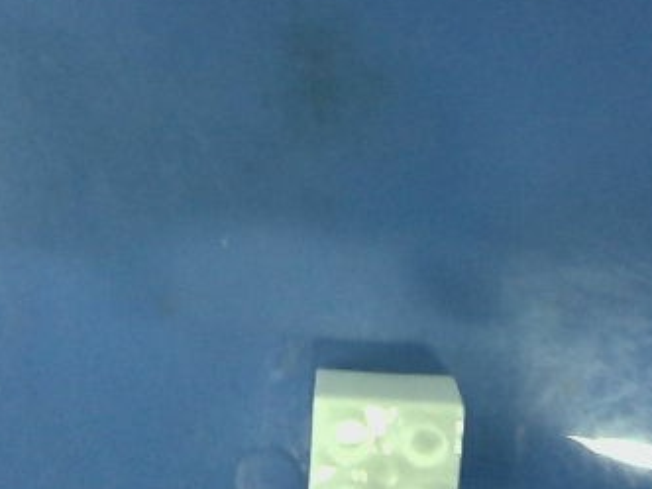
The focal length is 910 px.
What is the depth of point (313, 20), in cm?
23.7
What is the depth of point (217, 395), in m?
0.25
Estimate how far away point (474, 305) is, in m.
0.25
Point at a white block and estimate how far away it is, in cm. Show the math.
Pixel: (385, 456)
Edges: (310, 452), (461, 460)
Span in pixels = sqrt((461 - 310)^2 + (460 - 452)^2) = 151 px
Real span ≈ 3.7 cm
Depth = focal length * real span / span in pixels = 910 * 3.7 / 151 = 22.3 cm
